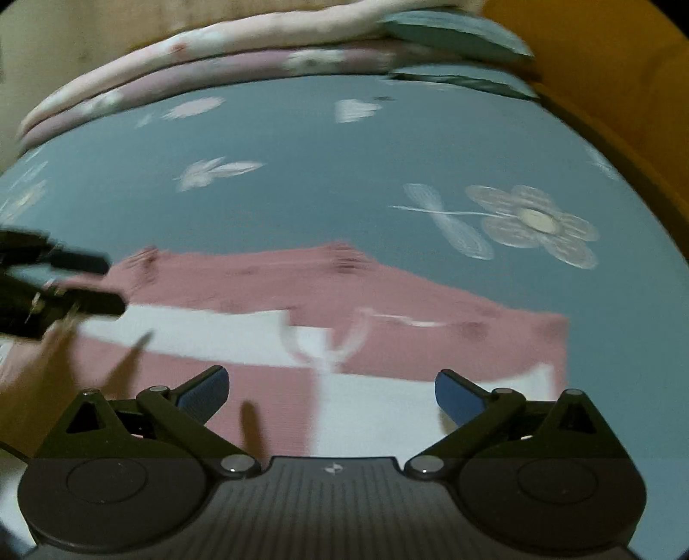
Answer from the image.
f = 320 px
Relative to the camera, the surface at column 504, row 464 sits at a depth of 2.0 in.
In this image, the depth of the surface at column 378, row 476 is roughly 2.1 in.
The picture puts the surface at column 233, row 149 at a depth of 16.2 in.
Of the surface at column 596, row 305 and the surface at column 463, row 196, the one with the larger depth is the surface at column 463, row 196.
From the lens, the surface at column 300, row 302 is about 8.8 in away.
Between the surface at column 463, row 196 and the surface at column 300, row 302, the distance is 8.6 in.
